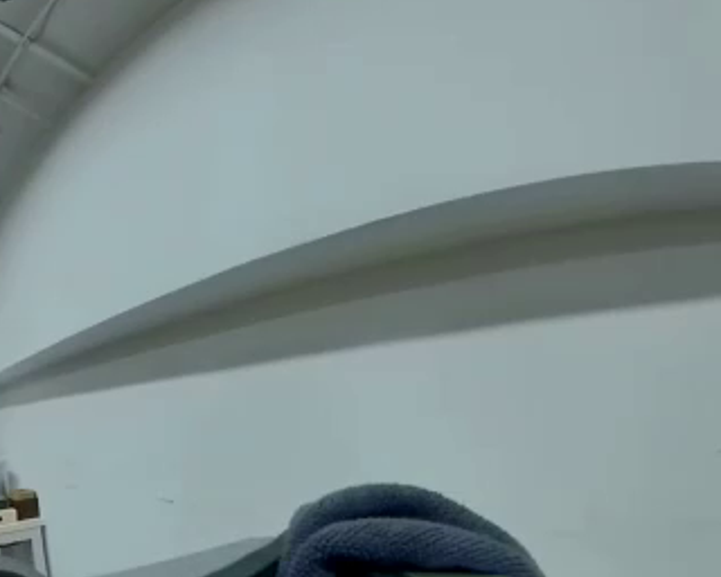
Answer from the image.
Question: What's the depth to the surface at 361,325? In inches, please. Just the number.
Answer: 25.8

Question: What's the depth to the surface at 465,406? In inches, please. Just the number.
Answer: 21.3

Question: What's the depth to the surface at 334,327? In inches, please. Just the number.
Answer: 26.5

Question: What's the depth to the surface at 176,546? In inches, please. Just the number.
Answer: 25.2

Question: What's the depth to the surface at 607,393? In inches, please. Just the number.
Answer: 18.5

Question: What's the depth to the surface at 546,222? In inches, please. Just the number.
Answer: 22.1

